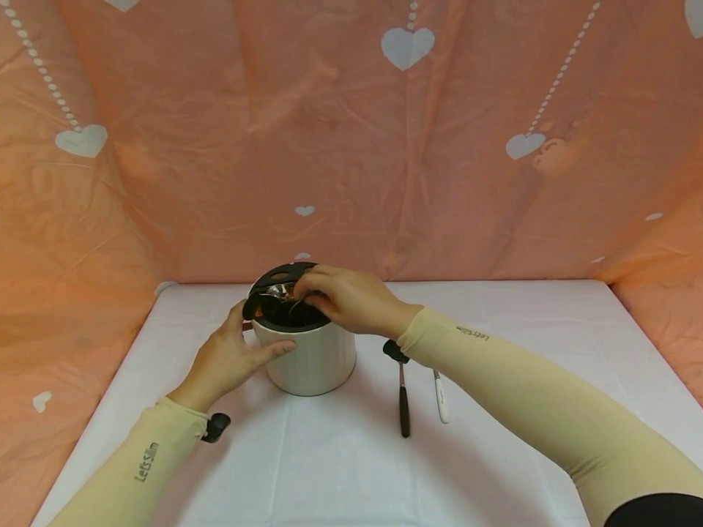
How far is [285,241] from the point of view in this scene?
663 mm

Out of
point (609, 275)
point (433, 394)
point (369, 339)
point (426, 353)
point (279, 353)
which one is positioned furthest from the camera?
point (609, 275)

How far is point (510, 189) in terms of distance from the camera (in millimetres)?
575

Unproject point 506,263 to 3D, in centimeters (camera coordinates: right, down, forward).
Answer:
(33.9, 0.1, 74.8)

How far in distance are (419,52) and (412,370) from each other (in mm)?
540

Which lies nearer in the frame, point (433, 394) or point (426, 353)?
point (426, 353)

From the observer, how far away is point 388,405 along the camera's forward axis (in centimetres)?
57.7

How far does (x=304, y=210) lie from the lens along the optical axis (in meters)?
0.586

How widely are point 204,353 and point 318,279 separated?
7.55 inches

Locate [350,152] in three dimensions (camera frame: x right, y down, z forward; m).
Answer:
(-0.001, -0.179, 0.501)

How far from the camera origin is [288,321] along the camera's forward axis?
0.480m

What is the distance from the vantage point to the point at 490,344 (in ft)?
1.138

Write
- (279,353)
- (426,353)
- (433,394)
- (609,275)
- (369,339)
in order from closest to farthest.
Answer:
1. (426,353)
2. (279,353)
3. (433,394)
4. (369,339)
5. (609,275)

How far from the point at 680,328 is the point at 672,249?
0.548ft

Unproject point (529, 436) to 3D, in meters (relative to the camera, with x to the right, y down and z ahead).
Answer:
(0.166, 0.180, 0.318)

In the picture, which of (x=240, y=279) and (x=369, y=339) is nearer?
(x=369, y=339)

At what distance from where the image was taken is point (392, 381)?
2.003 feet

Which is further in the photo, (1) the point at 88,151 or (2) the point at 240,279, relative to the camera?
(2) the point at 240,279

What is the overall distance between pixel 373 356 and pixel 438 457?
0.682 feet

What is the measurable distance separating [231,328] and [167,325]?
321 mm

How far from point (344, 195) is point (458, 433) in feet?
1.502

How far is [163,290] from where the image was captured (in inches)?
30.81

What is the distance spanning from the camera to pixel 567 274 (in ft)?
2.565
